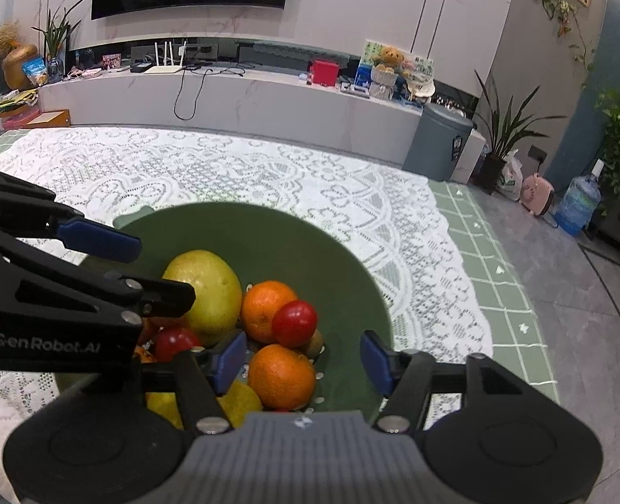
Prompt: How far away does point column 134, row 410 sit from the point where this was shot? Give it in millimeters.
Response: 54 millimeters

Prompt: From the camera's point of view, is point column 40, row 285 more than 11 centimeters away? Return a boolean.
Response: false

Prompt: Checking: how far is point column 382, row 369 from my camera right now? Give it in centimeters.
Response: 9.6 centimeters

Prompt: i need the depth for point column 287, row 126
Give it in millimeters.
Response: 1480 millimeters

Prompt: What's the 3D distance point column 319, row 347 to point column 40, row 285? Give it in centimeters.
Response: 18.7 centimeters

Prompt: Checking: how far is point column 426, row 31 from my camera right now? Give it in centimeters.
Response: 128.0 centimeters

